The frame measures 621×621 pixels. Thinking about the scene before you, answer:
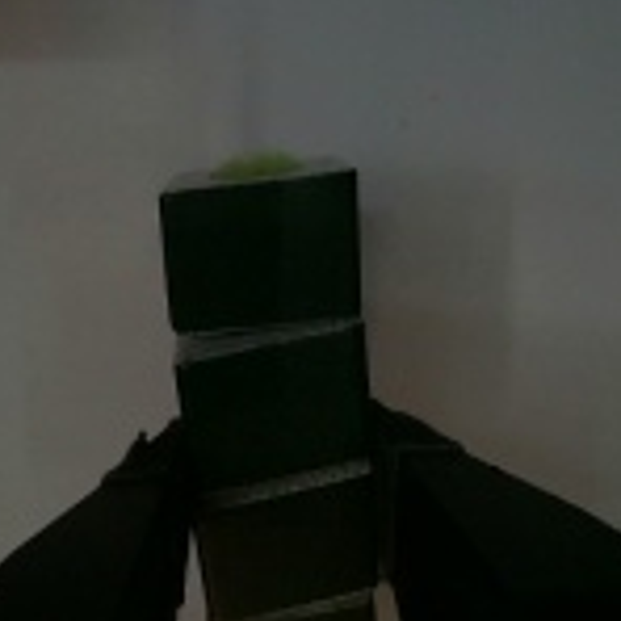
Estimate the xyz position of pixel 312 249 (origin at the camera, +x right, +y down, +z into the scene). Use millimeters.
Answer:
(0, -8, 118)

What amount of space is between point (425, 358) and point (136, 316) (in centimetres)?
8.9

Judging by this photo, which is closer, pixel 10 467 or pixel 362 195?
pixel 362 195

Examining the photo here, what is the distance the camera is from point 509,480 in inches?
4.15

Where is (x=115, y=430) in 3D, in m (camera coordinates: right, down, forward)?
(-0.064, 0.029, 0.210)

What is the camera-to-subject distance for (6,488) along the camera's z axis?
221 millimetres

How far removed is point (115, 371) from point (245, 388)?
10.2 centimetres

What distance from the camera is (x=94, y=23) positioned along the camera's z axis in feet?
0.63

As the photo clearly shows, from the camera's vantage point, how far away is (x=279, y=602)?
126 mm

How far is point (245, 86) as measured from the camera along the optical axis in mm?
189

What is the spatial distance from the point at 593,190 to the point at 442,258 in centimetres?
4.0

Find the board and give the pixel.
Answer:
[2, 547]

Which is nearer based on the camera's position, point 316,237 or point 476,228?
point 316,237

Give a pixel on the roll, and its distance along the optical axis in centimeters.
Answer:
[262, 337], 11.9 centimeters

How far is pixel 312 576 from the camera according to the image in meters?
0.12

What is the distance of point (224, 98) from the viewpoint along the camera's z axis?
0.19 m

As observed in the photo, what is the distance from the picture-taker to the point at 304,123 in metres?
0.19
